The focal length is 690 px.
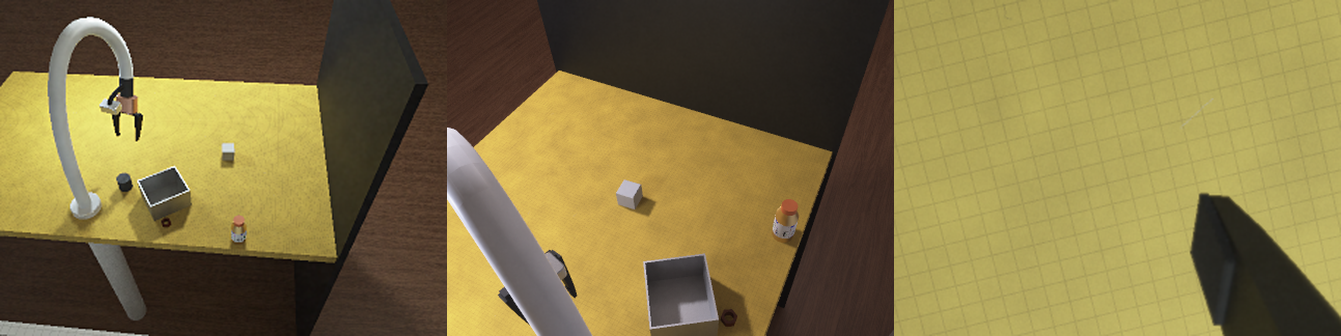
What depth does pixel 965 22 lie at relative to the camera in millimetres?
245

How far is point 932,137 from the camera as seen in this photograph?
0.25 metres

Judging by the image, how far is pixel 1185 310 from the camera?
267 millimetres

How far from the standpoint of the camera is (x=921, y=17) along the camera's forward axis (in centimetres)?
24.3

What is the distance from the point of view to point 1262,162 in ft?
0.86

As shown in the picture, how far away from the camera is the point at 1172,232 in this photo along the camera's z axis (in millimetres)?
262

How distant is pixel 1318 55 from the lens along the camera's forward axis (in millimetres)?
259

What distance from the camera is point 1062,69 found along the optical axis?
0.823ft
